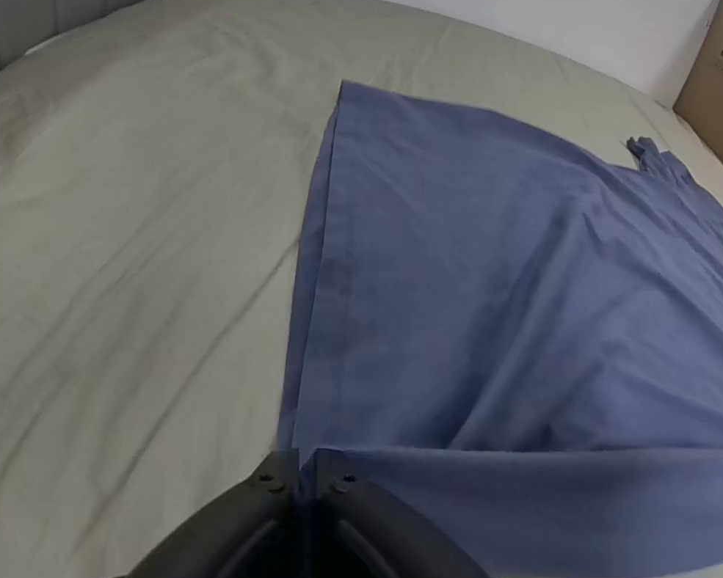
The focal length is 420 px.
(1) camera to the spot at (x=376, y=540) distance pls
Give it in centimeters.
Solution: It's about 6.9 centimeters away.
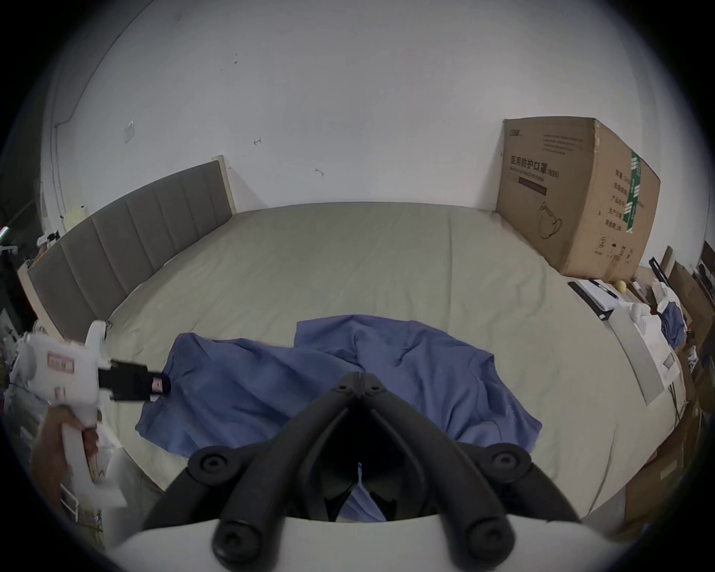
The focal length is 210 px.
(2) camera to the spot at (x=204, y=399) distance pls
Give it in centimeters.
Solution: It's about 22.5 centimeters away.
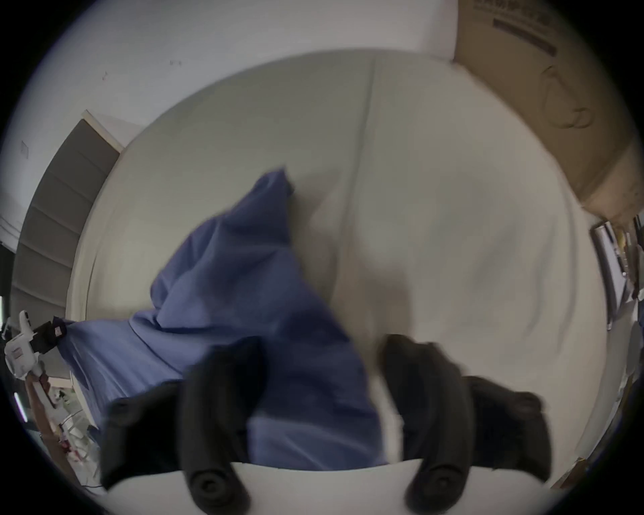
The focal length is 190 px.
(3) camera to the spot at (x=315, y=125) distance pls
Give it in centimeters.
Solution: It's about 17.5 centimeters away.
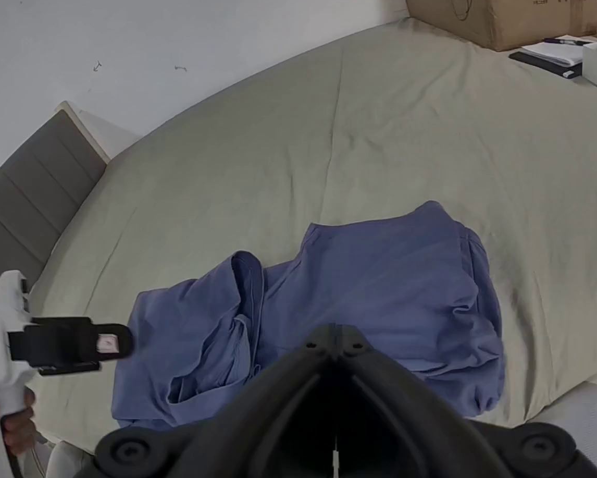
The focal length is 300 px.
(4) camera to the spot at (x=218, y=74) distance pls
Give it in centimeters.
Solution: It's about 102.9 centimeters away.
